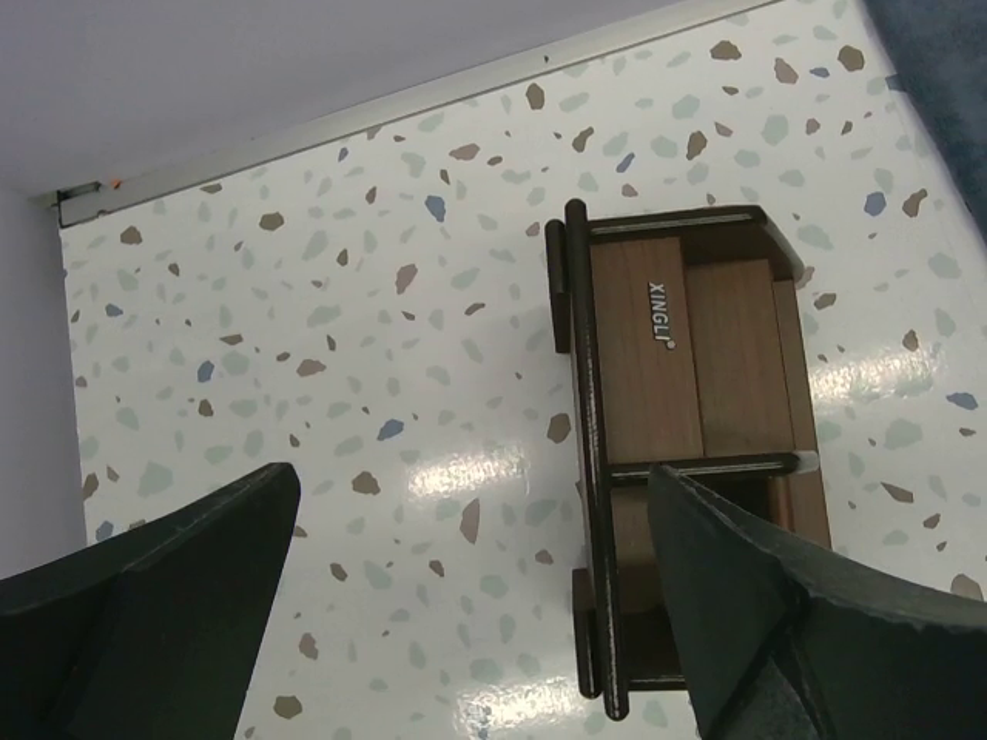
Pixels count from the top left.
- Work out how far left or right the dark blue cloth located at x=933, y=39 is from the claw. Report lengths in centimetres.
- From here, 27.2cm right.
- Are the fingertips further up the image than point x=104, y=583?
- Yes.
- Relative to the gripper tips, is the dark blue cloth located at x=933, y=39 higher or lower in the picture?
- The dark blue cloth located at x=933, y=39 is higher in the picture.
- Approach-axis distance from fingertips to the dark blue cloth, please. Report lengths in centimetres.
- Close to 31.1cm.
